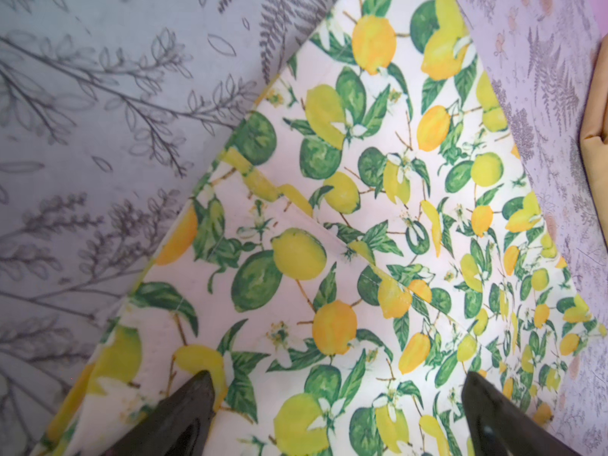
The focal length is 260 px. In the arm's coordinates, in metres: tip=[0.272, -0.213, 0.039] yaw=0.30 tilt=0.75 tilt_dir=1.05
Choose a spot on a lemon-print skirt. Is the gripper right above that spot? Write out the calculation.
Lemon-print skirt: at (358, 269)
Spot straight below the gripper: (313, 358)
Gap right in the image: about 0.026 m
Gap up in the image: about 0.035 m
Image right, in the arm's axes = (cos(yaw), sin(yaw)) = (cos(0.30), sin(0.30)) = (0.955, 0.296)
Image up, in the arm's axes = (-sin(yaw), cos(yaw)) = (-0.296, 0.955)
Move = gap right * image right + gap up * image up = 0.026 * (0.955, 0.296) + 0.035 * (-0.296, 0.955) = (0.014, 0.041) m
Target = tip + move = (0.272, -0.213) + (0.014, 0.041) = (0.286, -0.172) m
Distance to move = sqrt(0.014^2 + 0.041^2) = 0.043 m
Lined up (within 0.02 m)? 0.043 >= 0.02, so no
